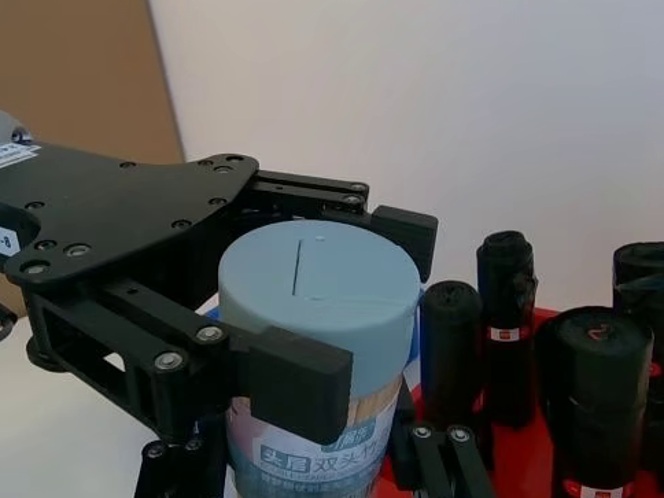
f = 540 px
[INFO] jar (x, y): (321, 298)
